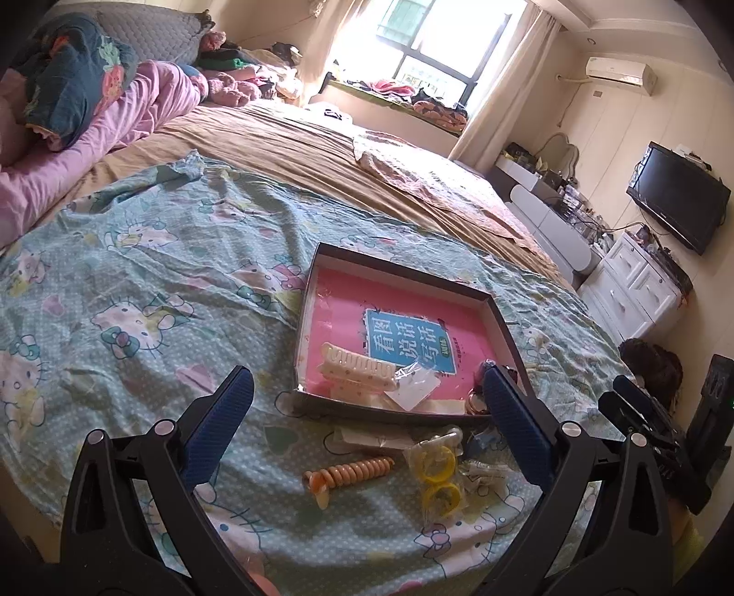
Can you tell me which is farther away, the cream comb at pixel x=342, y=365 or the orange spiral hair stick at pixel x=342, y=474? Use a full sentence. Of the cream comb at pixel x=342, y=365 and the orange spiral hair stick at pixel x=342, y=474, the more distant from the viewpoint is the cream comb.
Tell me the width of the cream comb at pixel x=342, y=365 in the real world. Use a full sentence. Width-wise, the cream comb at pixel x=342, y=365 comes in at 2.7 centimeters.
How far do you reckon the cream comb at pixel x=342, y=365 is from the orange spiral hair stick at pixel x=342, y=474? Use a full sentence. In the real scene, the cream comb at pixel x=342, y=365 and the orange spiral hair stick at pixel x=342, y=474 are separated by 9.6 centimeters, point to point.
